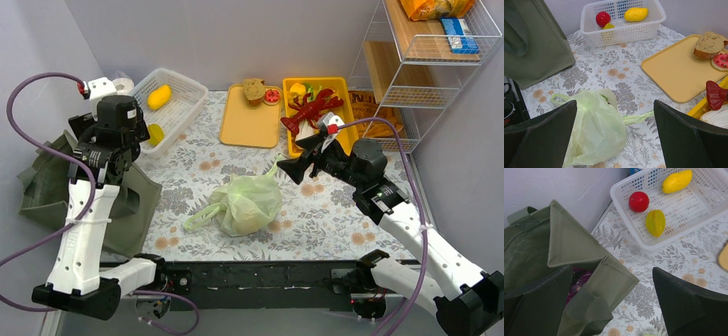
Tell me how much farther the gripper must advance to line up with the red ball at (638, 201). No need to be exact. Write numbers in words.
fourteen inches
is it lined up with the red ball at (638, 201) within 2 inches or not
no
